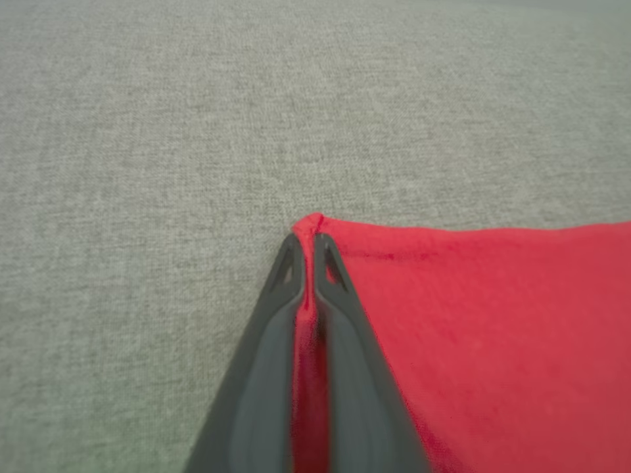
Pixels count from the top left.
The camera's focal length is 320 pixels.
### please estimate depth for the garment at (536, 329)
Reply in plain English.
The camera depth at the garment at (536, 329) is 3.7 in.

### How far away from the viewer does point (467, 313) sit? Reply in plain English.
In this image, the depth of point (467, 313) is roughly 3.7 in.

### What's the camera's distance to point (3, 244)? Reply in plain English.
The range from the camera to point (3, 244) is 3.4 in.

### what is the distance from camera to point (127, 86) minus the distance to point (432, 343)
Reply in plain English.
The distance from the camera to point (127, 86) exceeds that to point (432, 343) by 1.1 in.

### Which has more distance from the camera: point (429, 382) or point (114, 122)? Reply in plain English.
From the camera's viewpoint, the farther of point (114, 122) and point (429, 382) is point (114, 122).

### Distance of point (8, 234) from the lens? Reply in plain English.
The z-distance from the camera to point (8, 234) is 3.5 in.

